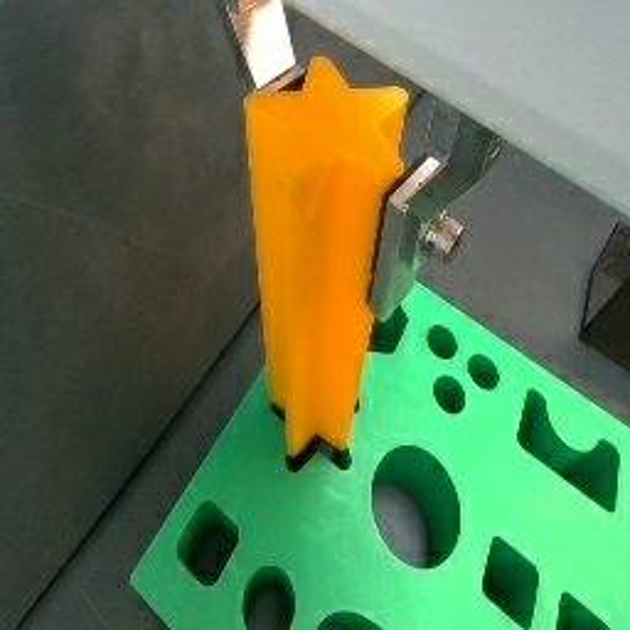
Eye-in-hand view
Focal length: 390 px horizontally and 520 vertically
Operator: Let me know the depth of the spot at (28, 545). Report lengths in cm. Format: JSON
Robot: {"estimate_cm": 22.2}
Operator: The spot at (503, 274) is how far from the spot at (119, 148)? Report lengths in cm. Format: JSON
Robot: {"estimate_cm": 35.0}
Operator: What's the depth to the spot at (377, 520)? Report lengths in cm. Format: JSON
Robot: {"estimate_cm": 26.1}
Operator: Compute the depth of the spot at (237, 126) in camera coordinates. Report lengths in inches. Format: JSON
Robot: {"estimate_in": 12.2}
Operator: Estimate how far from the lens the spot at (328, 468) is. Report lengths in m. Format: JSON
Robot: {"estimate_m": 0.232}
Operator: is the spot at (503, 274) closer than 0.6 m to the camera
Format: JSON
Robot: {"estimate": true}
